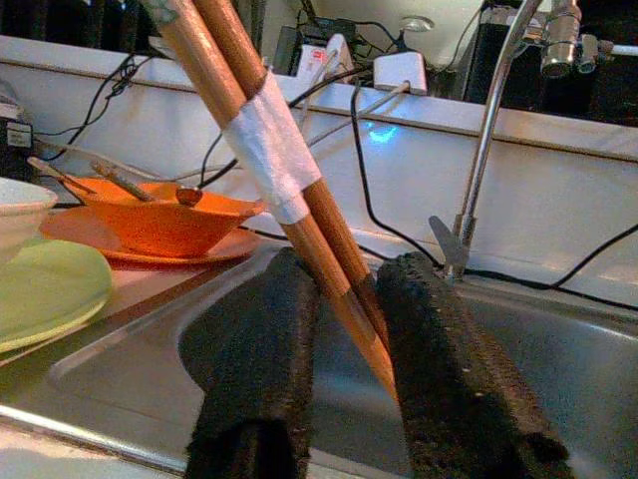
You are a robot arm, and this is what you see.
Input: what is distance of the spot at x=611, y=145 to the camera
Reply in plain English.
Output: Roughly 498 mm from the viewpoint.
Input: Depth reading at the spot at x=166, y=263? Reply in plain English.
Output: Its depth is about 374 mm.
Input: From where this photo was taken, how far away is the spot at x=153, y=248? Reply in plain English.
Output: 373 mm or so.
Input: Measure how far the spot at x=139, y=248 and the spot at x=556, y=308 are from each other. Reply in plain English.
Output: That's roughly 478 mm.
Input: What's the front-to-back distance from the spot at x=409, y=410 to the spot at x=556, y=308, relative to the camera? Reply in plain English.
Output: That's about 410 mm.
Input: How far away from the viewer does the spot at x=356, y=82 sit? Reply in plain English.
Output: Close to 529 mm.
